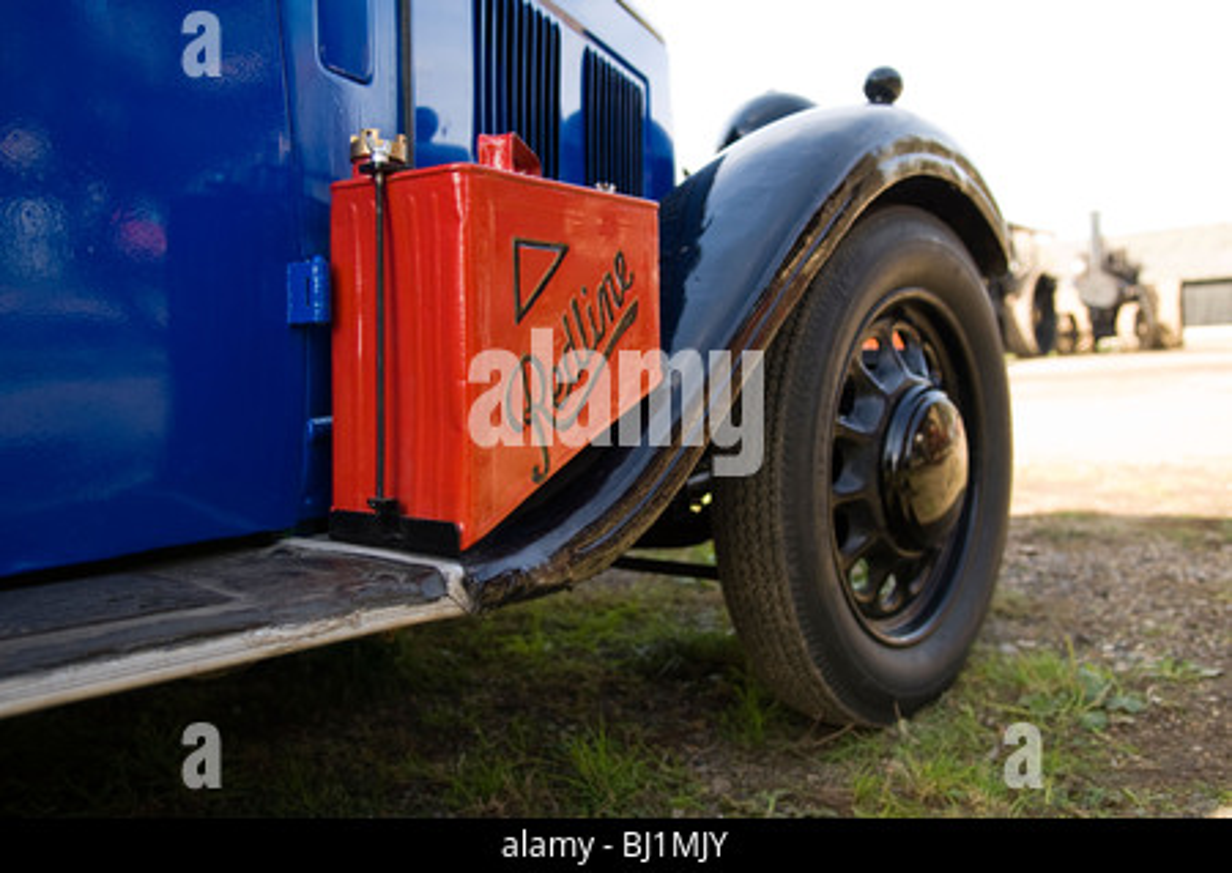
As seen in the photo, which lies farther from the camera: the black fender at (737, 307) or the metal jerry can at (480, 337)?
the black fender
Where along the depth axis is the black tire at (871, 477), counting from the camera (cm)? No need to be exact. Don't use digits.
one hundred seventy-two centimetres
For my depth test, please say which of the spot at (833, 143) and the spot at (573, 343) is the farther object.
the spot at (833, 143)
